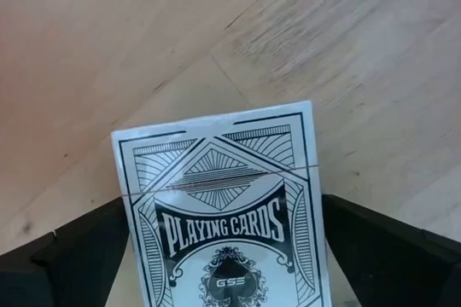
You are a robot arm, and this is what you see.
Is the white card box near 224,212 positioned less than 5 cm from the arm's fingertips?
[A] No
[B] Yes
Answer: B
